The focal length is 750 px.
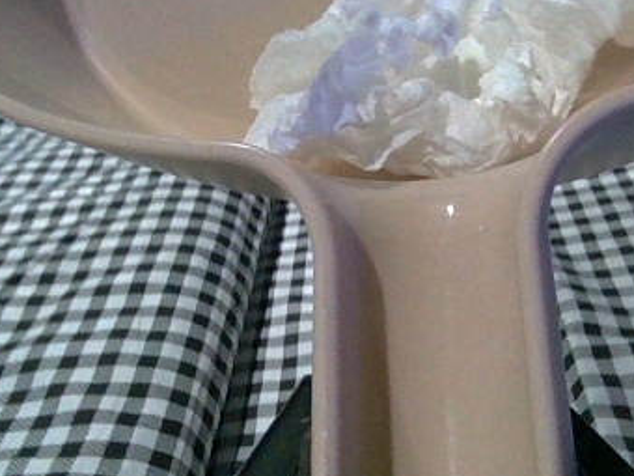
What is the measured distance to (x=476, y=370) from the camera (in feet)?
0.28

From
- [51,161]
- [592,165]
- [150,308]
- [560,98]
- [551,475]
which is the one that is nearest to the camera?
[551,475]

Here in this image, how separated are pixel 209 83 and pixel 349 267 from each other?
10.9cm

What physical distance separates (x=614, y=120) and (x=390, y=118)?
1.84 inches

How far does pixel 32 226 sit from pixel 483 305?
1.679 feet

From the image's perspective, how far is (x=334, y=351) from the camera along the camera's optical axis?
0.09m

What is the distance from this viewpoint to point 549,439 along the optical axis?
0.254 feet

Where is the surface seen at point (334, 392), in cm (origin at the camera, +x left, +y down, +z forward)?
(-0.2, 1.7, 8.3)

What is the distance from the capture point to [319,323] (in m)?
0.09

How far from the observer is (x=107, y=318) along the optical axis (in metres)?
0.44

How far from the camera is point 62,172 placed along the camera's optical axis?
61.9 centimetres

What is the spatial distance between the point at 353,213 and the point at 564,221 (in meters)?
0.46

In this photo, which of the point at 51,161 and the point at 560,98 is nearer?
the point at 560,98

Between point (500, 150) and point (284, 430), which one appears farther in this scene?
point (500, 150)

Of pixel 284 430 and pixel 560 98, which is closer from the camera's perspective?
pixel 284 430

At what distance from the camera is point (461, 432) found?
8.4 cm

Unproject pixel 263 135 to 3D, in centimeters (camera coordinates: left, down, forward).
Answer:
(1.0, -2.0, 14.3)

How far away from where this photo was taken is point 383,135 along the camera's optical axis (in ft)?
0.42

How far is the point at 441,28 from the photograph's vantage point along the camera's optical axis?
137mm

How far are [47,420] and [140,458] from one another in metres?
0.06

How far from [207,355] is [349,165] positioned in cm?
31.0

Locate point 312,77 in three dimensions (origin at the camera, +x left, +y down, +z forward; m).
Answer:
(0.001, -0.030, 0.140)

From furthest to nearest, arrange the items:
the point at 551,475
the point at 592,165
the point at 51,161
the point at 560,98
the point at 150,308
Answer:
the point at 51,161
the point at 150,308
the point at 560,98
the point at 592,165
the point at 551,475
